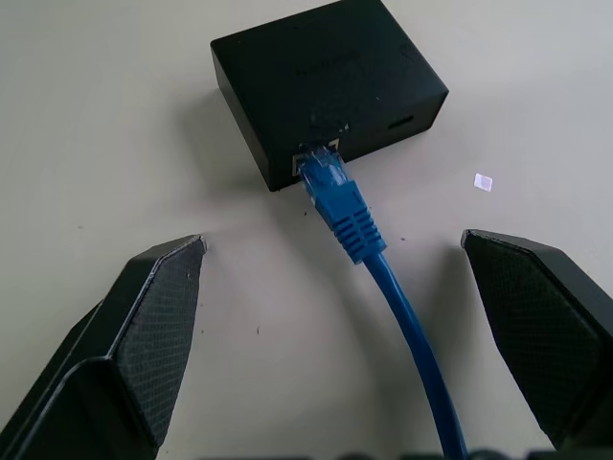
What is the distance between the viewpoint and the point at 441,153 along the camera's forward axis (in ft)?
0.387

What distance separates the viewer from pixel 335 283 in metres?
0.103

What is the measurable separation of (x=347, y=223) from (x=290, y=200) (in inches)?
1.11

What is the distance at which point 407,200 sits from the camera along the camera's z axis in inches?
4.41

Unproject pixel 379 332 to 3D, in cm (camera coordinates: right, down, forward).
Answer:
(2.0, 2.7, 9.8)

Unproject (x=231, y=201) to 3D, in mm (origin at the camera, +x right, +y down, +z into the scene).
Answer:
(-21, -8, 111)

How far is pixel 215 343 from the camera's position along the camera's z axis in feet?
0.313

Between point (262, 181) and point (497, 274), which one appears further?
point (262, 181)

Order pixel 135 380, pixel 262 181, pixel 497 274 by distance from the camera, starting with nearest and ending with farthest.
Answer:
pixel 135 380, pixel 497 274, pixel 262 181

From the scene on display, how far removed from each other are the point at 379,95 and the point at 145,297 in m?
0.077

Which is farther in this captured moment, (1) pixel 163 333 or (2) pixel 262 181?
(2) pixel 262 181

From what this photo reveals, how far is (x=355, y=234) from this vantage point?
88mm

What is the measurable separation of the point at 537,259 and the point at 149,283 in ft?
0.239

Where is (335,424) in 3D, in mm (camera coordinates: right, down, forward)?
(8, 46, 90)

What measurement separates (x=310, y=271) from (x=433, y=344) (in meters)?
0.037

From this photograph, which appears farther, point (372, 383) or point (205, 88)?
point (205, 88)

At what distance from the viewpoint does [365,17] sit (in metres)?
0.112

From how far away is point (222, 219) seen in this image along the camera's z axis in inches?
4.28

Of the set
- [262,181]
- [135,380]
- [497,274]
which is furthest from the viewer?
[262,181]

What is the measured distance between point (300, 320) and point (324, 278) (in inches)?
0.52

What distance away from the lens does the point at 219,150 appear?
0.384ft

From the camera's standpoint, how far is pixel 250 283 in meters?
0.102
